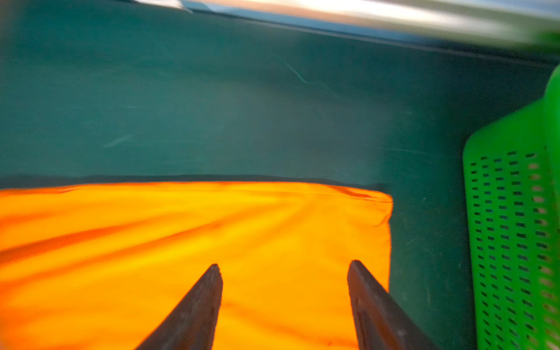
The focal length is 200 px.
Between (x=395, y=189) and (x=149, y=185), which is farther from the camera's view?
(x=395, y=189)

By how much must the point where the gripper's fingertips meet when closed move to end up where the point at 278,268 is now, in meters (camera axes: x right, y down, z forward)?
(-0.001, 0.037, 0.086)

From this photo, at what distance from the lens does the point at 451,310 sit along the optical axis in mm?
191

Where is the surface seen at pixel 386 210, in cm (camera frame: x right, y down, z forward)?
(10.6, 4.0, 19.4)

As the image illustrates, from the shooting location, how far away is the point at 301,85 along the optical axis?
202mm

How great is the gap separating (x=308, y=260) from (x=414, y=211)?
11.7 centimetres

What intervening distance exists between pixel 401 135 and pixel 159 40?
261mm

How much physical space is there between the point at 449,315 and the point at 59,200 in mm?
372

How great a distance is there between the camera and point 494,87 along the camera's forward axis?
0.724 feet

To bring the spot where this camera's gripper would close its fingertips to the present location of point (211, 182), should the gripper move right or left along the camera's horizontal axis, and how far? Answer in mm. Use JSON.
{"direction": "left", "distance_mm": 62}

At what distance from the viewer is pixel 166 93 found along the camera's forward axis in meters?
0.19

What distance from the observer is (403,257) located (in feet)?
0.63

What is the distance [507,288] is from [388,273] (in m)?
0.09

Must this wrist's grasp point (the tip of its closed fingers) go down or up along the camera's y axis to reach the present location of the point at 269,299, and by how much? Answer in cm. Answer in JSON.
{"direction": "down", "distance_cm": 6.2}

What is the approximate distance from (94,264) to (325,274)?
0.662 ft

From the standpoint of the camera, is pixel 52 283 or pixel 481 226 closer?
pixel 52 283

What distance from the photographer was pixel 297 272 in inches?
7.14

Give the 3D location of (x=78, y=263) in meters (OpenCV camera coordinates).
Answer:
(-0.171, 0.077, 0.166)

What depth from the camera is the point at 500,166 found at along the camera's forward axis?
0.17 meters

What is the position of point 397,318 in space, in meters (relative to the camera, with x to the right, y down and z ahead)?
(0.038, 0.046, 0.063)

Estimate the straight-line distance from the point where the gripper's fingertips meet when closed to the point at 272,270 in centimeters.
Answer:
9.3

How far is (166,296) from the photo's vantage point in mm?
169

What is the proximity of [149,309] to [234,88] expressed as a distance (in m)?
0.20

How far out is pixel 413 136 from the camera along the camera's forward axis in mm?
207

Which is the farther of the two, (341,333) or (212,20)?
(212,20)
